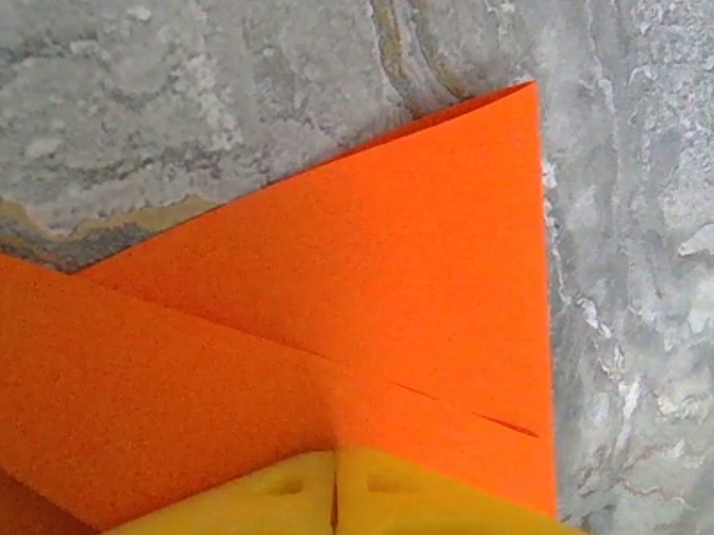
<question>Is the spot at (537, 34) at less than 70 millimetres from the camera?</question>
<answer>No.</answer>
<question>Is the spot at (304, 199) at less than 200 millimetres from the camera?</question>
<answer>Yes.</answer>
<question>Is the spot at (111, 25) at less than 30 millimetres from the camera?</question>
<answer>No.</answer>
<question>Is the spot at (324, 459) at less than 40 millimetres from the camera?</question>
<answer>No.</answer>
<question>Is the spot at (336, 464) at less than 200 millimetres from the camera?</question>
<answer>Yes.</answer>
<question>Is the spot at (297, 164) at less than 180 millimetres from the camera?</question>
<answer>Yes.</answer>
